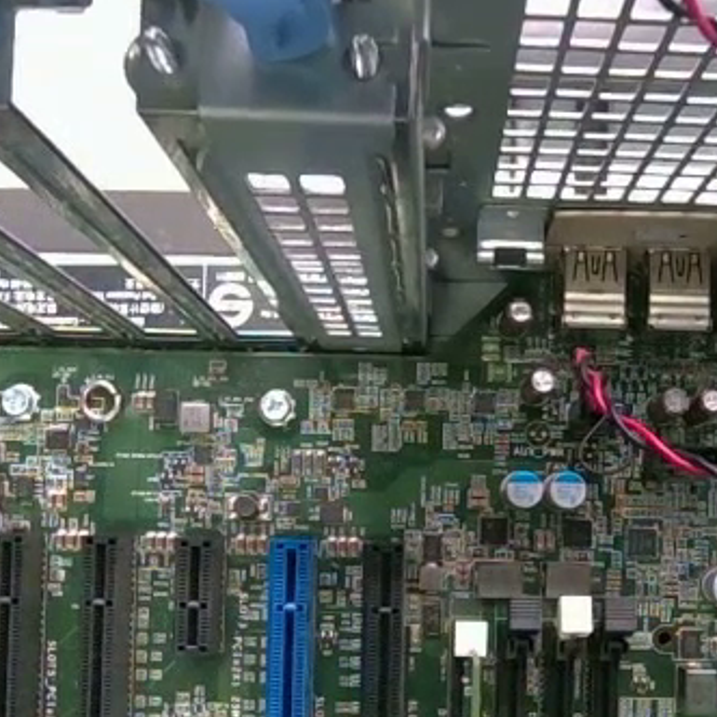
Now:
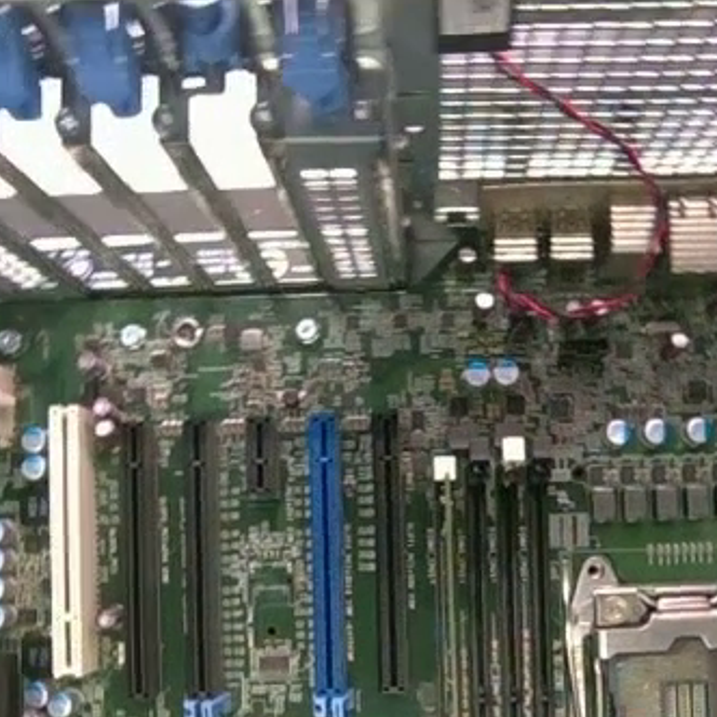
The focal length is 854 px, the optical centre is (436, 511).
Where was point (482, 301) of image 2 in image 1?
[539, 381]
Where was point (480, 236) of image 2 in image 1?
[540, 281]
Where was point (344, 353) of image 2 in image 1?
[330, 442]
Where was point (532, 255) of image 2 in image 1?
[618, 319]
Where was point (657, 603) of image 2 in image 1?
out of view
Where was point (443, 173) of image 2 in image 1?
[498, 189]
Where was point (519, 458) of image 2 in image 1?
[584, 628]
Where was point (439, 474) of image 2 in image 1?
[462, 643]
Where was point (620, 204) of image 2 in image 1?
out of view
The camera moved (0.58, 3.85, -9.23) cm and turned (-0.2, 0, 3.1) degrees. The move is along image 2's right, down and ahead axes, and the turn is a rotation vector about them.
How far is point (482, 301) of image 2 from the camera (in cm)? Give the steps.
In image 1: (539, 381)
Lens distortion: small
Without the rotation = (539, 381) rotated by (0.2, 0, -3.1) degrees = (532, 373)
Disparity in y = 373 - 301 = 72 px
Pixels from centre = 373 - 511 = -138 px
Depth = (focal length * move down - pixels from centre * move ahead) / disparity = (854 * 3.85 - (-138) * (-9.23)) / 72 = (3287.9 - 1273.74) / 72 = 2014.16 / 72 = 28.0 cm
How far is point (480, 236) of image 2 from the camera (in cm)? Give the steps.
In image 1: (540, 281)
Lens distortion: small
Without the rotation = (540, 281) rotated by (0.2, 0, -3.1) degrees = (527, 273)
Disparity in x = 527 - 480 = 47 px
Pixels from centre = 527 - 436 = 91 px
Depth = (focal length * move right - pixels from centre * move ahead) / disparity = (854 * 0.58 - 91 * (-9.23)) / 47 = (495.32 - (-839.93)) / 47 = 1335.25 / 47 = 28.4 cm
